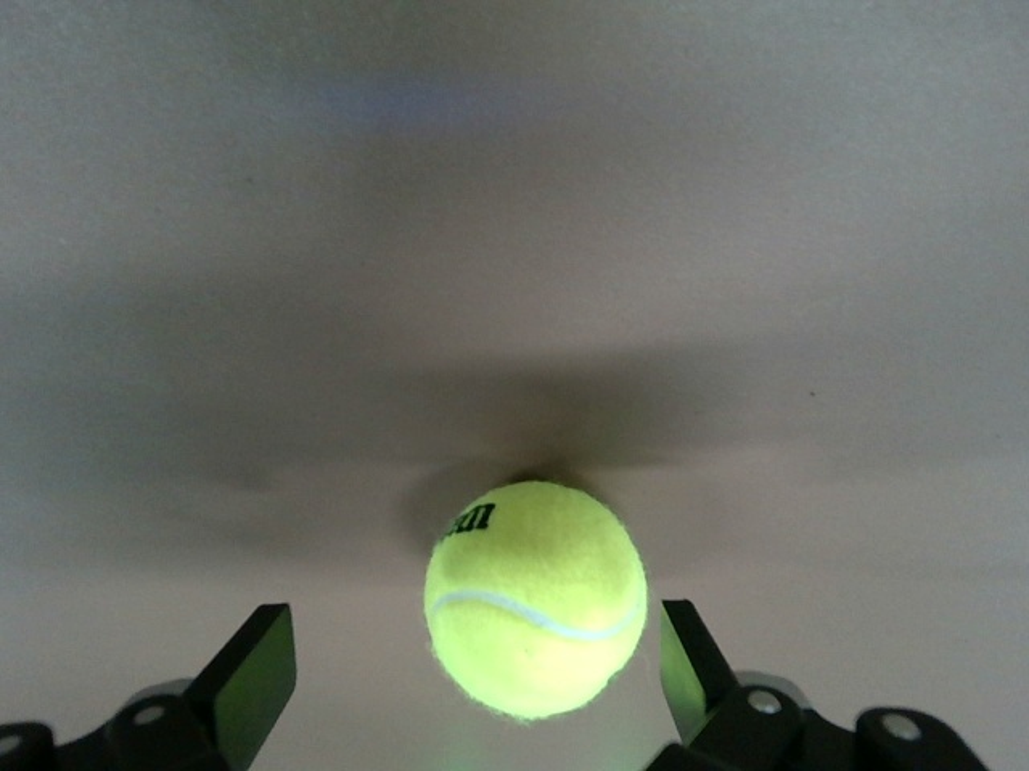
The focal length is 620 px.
(1) Would a ruler show the tennis ball as wider than 9cm? Answer in JSON.
Solution: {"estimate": false}
(2) Tell me the distance from the viewpoint to the tennis ball. [centimetres] Answer in JSON.
Solution: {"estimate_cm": 16.7}
